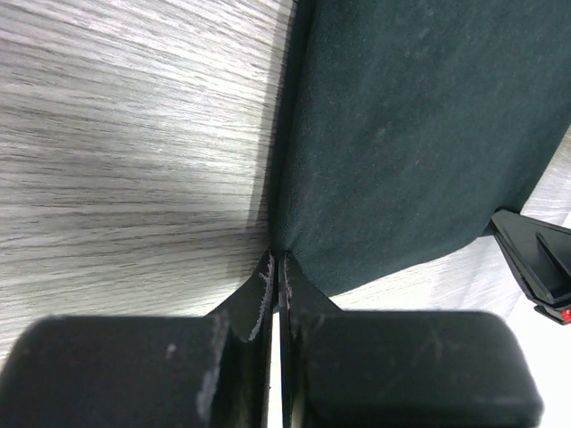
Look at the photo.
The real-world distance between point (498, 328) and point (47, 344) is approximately 4.3 cm.
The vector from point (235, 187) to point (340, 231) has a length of 6.2 cm.
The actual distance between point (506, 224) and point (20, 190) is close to 31.7 cm.
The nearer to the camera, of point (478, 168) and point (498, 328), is point (498, 328).
